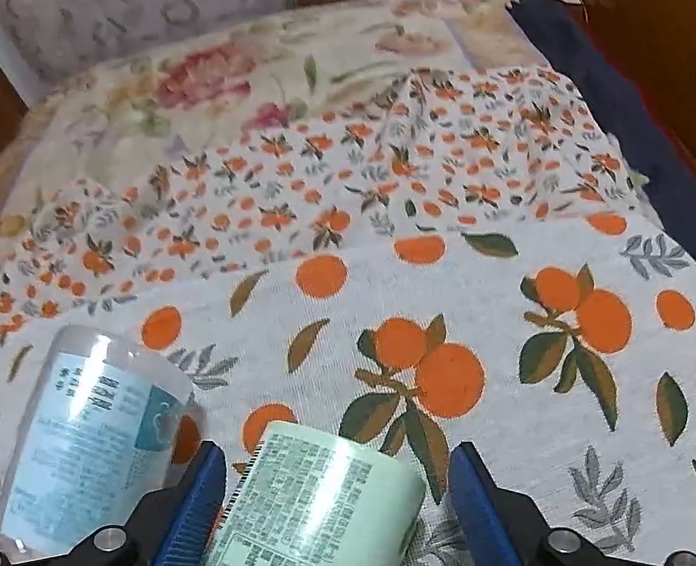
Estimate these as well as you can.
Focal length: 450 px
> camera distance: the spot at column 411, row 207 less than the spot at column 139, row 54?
yes
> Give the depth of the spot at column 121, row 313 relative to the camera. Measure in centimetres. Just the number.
19.3
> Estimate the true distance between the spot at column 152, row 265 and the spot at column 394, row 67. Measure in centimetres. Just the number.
55.6
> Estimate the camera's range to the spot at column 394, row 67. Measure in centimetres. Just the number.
77.2
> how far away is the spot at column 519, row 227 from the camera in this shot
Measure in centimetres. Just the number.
18.2
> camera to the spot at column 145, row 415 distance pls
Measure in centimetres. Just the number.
12.2
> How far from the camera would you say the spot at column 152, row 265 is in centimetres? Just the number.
57.3
